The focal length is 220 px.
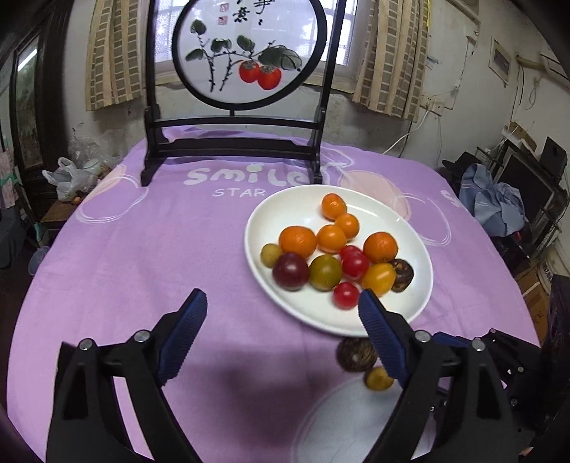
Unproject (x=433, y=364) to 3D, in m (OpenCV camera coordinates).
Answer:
(0.053, 0.045, 0.052)

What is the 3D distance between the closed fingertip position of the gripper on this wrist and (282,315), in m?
0.101

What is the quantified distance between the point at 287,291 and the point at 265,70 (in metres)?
0.341

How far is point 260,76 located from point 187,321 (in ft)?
1.222

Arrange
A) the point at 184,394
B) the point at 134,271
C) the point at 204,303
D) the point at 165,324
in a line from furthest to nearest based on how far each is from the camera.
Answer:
the point at 134,271
the point at 184,394
the point at 204,303
the point at 165,324

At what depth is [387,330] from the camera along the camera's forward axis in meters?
0.078

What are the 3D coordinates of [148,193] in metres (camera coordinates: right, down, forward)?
(-0.238, -0.073, 0.334)

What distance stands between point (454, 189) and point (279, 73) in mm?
1143

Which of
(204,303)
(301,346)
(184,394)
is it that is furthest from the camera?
(301,346)

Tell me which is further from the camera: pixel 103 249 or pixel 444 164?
pixel 444 164

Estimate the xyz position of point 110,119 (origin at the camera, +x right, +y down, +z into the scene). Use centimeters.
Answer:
(-92.3, -62.1, 78.0)

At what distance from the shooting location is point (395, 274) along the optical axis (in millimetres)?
222

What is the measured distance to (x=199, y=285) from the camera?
229 mm

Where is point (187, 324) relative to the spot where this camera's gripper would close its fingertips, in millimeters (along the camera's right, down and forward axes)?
(-42, 6, -45)

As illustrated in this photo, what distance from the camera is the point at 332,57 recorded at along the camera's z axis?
0.927 ft

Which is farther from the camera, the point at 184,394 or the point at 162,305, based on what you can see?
the point at 162,305

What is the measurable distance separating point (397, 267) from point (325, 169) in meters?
0.290

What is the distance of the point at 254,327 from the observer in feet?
0.672

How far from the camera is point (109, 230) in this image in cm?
25.7

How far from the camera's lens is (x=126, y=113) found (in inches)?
31.06

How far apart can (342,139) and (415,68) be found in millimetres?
542

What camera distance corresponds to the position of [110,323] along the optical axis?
17.1 centimetres

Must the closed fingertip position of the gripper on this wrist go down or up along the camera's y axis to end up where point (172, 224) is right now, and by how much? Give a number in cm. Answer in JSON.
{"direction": "up", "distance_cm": 4.9}

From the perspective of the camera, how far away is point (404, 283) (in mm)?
233

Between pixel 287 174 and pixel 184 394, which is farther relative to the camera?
pixel 287 174

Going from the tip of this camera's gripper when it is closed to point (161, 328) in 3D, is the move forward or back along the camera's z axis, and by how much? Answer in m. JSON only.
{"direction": "back", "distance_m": 0.055}

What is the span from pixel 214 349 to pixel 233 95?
0.394 m
